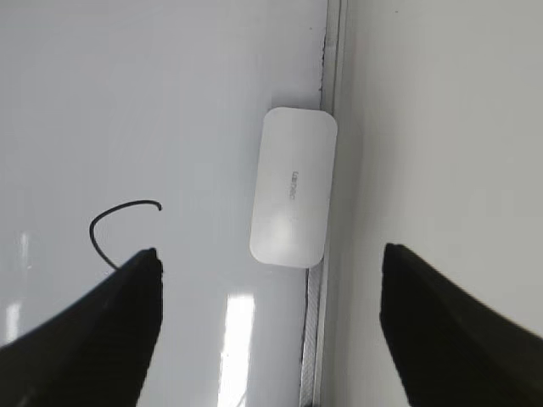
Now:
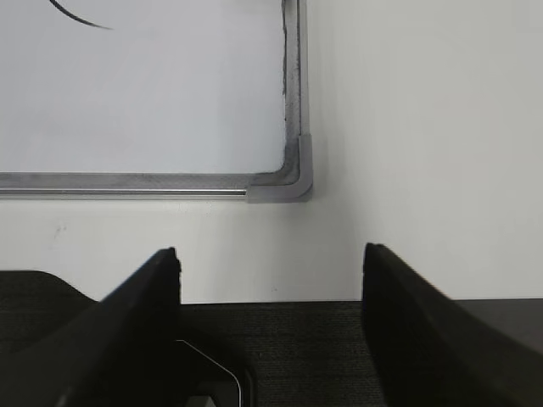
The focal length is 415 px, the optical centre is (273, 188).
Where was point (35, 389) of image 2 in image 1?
on the gripper
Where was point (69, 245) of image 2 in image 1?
out of view
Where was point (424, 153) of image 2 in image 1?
out of view
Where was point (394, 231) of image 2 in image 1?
out of view
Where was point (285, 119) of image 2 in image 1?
[294, 384]
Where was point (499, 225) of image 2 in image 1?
out of view
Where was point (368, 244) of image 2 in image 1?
on the gripper
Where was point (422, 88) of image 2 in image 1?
hidden
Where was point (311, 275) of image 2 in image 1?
out of view
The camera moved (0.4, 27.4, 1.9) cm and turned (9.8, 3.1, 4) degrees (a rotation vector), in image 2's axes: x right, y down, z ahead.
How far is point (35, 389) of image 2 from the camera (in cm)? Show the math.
Same point in image 1: it moves with the camera, so can't triangulate
Depth by eye ≈ 5.9 cm
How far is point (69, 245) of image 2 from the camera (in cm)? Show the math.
Same point in image 1: out of view, so can't triangulate
Depth by eye ≈ 29.1 cm
